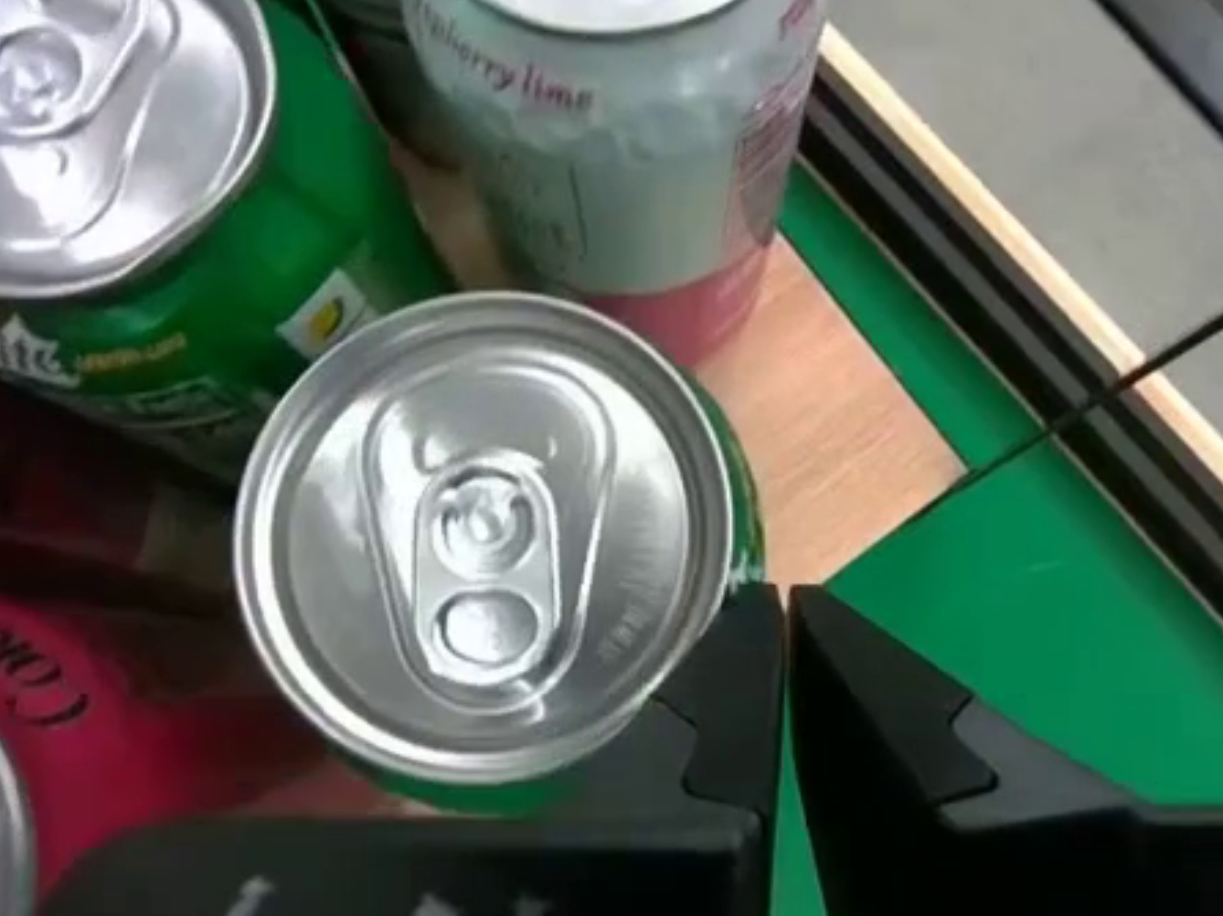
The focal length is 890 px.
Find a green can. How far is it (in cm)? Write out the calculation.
Pixel: (492, 552)
Opposite edges: (312, 722), (645, 347)
Span in pixels = sqrt((645 - 312)^2 + (722 - 347)^2) = 502 px
Physical span: about 5.6 cm
Distance from the camera = focal length * physical span / span in pixels = 890 * 5.6 / 502 = 9.9 cm
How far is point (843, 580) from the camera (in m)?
0.267
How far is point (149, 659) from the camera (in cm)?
12.1
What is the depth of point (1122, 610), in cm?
27.1
